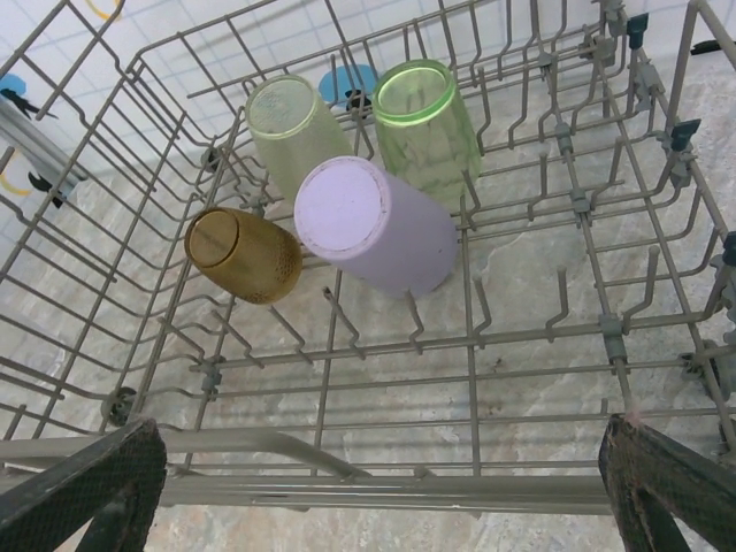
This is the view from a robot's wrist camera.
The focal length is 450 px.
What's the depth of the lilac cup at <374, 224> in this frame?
The depth is 24.4 cm.
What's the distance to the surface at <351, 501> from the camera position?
Close to 16.7 cm.
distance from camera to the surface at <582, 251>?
35.4 cm, roughly.
